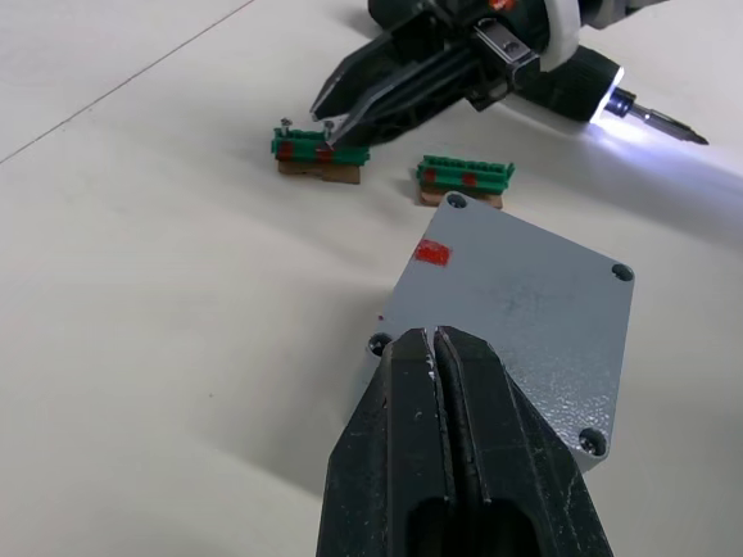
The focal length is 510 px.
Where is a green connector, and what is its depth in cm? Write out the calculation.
Position in the image: (447, 173)
Edge pixels: (417, 170), (508, 179)
Size in pixels = √((508 − 417)² + (179 − 170)²) = 91 px
True size ≈ 4.6 cm
Depth = focal length × true size / size in pixels = 510 × 4.6 / 91 = 25.8 cm
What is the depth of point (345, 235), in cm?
24.1
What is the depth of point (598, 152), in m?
0.320
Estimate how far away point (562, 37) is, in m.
0.213
